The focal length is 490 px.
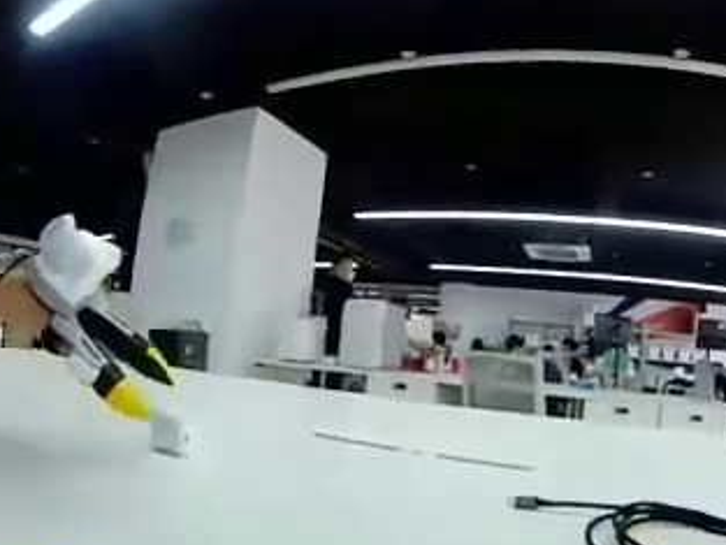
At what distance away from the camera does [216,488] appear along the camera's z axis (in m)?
0.361

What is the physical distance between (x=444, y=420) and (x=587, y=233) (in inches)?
199.55

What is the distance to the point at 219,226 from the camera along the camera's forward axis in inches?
134.18

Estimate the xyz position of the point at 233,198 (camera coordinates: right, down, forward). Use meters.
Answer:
(-0.922, -0.552, 3.413)

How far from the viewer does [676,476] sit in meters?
0.490

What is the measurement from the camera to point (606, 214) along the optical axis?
188.57 inches

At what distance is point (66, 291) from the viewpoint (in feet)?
1.260

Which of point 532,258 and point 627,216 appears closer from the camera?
point 627,216

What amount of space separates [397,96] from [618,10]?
1.773 meters

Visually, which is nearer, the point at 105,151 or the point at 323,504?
the point at 323,504

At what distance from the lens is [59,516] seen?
243 mm

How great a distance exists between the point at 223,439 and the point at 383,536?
313 millimetres

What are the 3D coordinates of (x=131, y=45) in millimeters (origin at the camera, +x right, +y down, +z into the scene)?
(-1558, -1635, 2849)

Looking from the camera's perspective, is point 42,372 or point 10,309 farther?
point 42,372

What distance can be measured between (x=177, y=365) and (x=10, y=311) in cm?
283.7

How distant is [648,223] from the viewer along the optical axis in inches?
181.66

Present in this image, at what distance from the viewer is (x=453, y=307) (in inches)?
229.77

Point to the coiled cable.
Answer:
[687,541]
